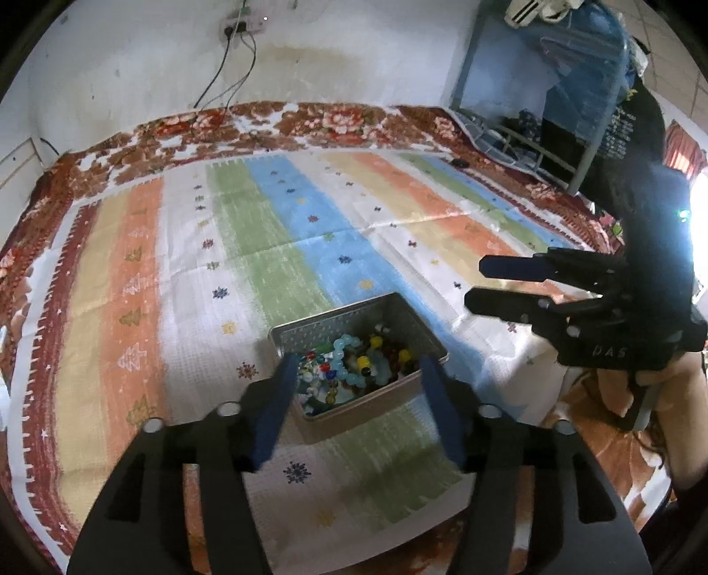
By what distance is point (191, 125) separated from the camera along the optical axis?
28.74 inches

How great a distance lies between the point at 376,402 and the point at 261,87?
3.900 feet

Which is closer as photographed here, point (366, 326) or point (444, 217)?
point (366, 326)

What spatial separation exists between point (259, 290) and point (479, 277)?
0.357 meters

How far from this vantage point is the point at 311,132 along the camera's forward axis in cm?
86.0

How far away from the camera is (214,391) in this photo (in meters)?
0.230

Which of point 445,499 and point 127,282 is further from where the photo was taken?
point 127,282

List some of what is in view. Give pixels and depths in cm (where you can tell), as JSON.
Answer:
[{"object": "beaded bracelets", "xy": [354, 364]}, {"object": "metal tin", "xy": [411, 330], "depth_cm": 27.7}]

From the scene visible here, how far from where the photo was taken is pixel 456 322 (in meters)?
0.354

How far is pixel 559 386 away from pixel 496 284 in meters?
0.208

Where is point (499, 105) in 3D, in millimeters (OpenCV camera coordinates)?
(958, -1270, 1343)

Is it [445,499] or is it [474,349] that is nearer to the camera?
[445,499]

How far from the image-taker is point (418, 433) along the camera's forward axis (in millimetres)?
241

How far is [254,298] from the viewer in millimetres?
328

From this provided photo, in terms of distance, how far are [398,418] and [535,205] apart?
3.031 feet

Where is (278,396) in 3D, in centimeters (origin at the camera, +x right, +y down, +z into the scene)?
(-2.9, 3.7, 8.8)

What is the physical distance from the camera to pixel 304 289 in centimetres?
35.8

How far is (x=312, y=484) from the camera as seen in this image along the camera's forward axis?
0.190m
